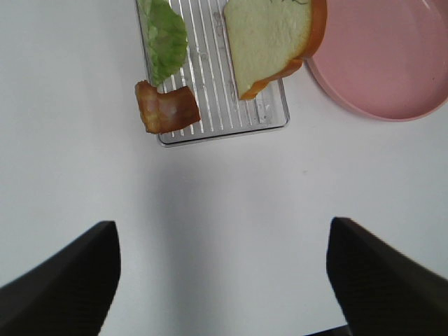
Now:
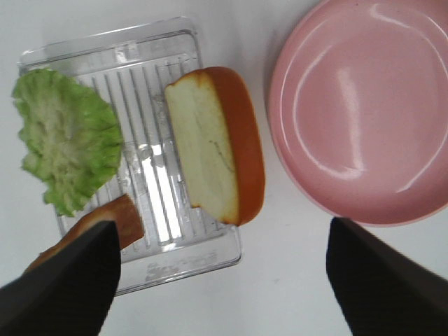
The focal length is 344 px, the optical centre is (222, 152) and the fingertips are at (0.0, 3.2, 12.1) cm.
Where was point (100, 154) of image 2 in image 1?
[171, 50]
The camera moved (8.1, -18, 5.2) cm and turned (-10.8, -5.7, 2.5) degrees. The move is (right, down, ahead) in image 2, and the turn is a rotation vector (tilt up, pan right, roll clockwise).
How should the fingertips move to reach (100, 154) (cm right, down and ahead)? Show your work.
Same point in image 1: (171, 50)
Lens distortion: small
With the camera's turn undone = (171, 50) rotated by (10.8, 5.7, -2.5) degrees = (197, -22)
Parallax in y = -22 - 154 = -176 px
Pixels from centre = -22 - 152 = -174 px
Depth = (focal length * move down - pixels from centre * move ahead) / parallax = (344 * (-18) - (-174) * 5.2) / (-176) = (-6192 - (-904.8)) / (-176) = -5287.2 / (-176) = 30.0 cm
Right of the camera = (x - centre x) * depth / focal length = (100 - 222) * 30.0 / 344 = -10.6 cm
Down from the camera = (y - centre y) * depth / focal length = (154 - 152) * 30.0 / 344 = 0.2 cm
From the fingertips = (right, down, depth) - fingertips = (-10.6, 0.2, 30.0) - (0.0, 3.2, 12.1) = (-10.6, -3.0, 17.9) cm
Would closing now pinch that exact spot? no
